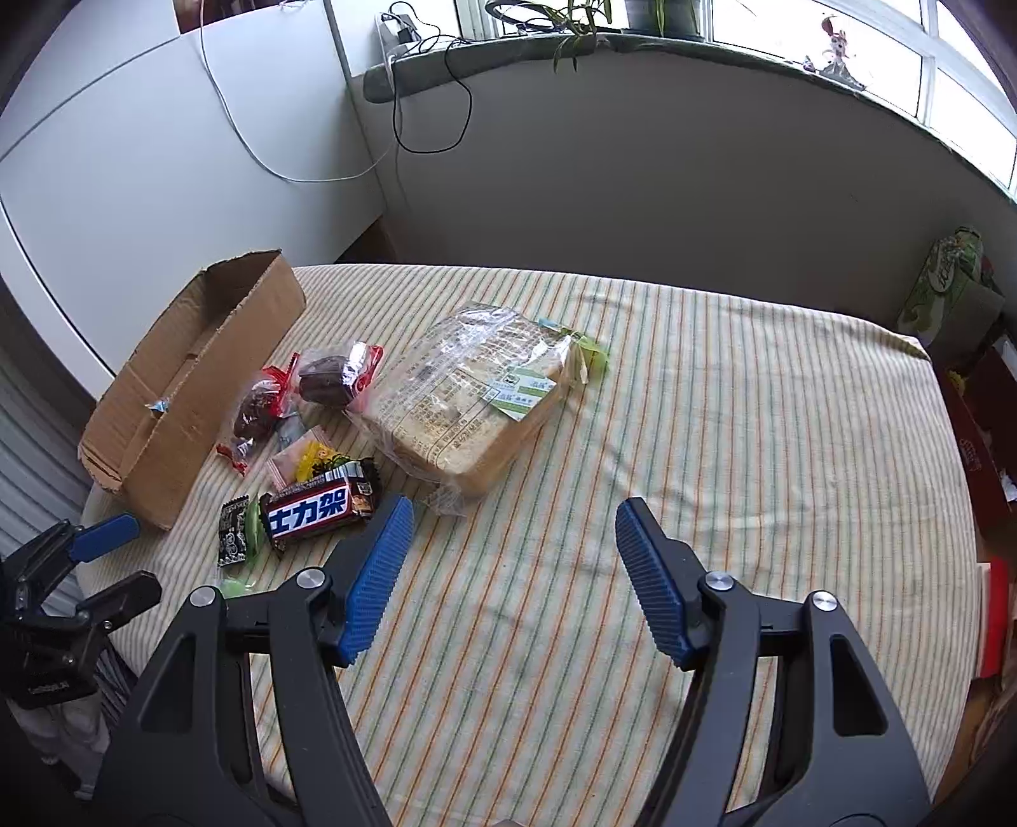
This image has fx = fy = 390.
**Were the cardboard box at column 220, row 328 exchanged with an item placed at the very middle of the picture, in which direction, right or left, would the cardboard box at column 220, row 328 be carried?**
right

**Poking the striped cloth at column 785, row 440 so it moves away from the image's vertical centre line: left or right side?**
left

